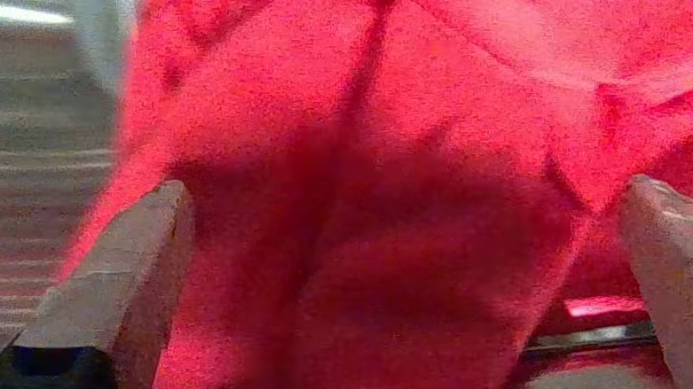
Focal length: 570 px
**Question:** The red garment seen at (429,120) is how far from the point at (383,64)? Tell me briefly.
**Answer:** Around 17 mm.

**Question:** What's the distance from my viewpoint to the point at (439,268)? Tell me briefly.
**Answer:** Approximately 127 mm.

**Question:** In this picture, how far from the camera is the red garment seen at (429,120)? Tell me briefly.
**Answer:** Approximately 130 mm.

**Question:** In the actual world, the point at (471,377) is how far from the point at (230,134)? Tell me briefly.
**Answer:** ~76 mm

